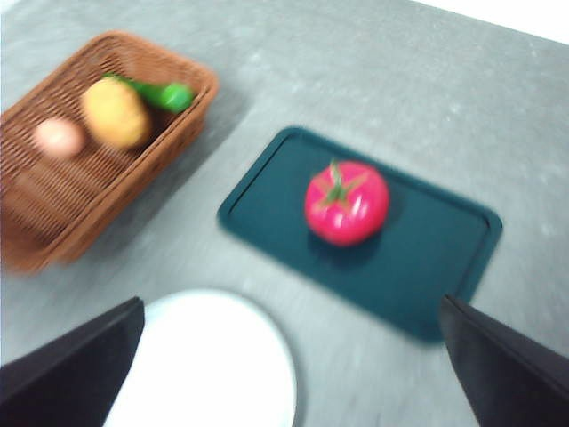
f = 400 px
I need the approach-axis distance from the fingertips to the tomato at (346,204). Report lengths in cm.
23.3 cm forward.
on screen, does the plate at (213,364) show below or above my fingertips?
In the frame, the plate at (213,364) is below the fingertips.
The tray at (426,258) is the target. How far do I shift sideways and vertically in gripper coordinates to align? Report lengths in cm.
Move the gripper 13.2 cm right and 11.3 cm down.
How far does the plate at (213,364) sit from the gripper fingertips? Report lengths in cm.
Approximately 27.7 cm.
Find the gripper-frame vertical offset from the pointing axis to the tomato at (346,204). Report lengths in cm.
The gripper should go 5.1 cm down.
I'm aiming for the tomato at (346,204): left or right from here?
Going by the photo, right.
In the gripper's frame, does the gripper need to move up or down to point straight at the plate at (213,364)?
It's down in the gripper's frame.
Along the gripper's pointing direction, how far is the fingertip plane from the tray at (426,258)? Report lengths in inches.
9.8 in from the fingertips.
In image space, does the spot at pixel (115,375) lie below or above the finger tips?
The spot at pixel (115,375) appears below the finger tips in the picture.
